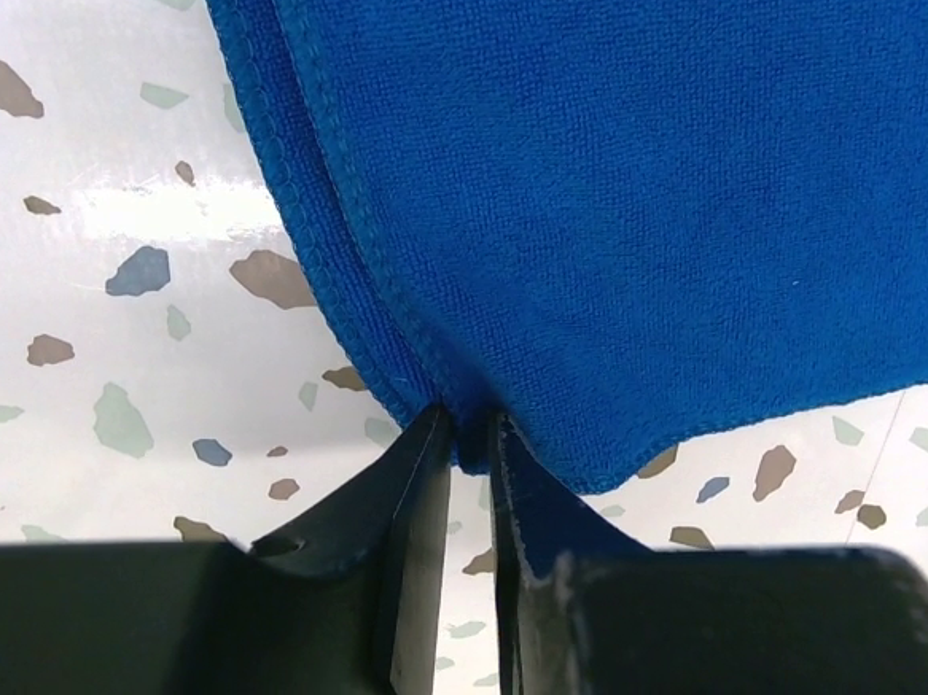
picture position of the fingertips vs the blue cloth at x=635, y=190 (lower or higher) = lower
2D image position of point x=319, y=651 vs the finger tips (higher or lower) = lower
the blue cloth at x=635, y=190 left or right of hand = right
